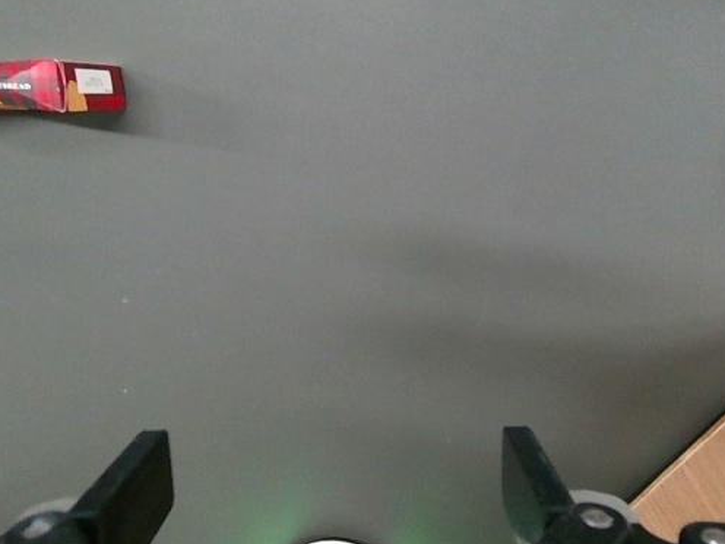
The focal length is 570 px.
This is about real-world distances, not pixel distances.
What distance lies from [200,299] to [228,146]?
167mm

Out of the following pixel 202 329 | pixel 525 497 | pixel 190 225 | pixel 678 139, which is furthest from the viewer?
pixel 202 329

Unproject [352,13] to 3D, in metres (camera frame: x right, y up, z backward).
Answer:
(-0.009, 0.235, -0.507)

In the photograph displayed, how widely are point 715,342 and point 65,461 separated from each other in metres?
0.75

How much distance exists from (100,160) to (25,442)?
367 mm

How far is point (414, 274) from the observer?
585mm

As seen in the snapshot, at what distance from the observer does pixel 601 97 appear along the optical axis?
51.4cm

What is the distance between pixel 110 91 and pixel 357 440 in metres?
0.45

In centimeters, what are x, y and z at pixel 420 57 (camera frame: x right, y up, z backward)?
(5.3, 19.8, -51.6)

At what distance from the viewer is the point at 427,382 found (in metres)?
0.62

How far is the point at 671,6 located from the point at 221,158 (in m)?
0.44

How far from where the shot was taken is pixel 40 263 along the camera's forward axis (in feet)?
2.02

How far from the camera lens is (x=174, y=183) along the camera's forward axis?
1.881 ft

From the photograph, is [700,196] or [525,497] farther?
[700,196]

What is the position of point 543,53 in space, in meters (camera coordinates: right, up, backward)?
(0.165, 0.200, -0.506)

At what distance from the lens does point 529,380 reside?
0.61m

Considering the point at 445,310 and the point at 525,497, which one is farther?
the point at 445,310

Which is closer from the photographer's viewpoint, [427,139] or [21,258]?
[427,139]

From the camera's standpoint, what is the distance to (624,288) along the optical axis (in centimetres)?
57.2

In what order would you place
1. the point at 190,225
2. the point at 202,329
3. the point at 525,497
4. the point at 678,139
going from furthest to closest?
the point at 202,329 > the point at 190,225 > the point at 678,139 > the point at 525,497

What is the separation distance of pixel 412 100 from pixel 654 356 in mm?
368

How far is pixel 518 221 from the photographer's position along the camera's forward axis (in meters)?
0.56

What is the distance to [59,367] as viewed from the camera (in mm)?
655
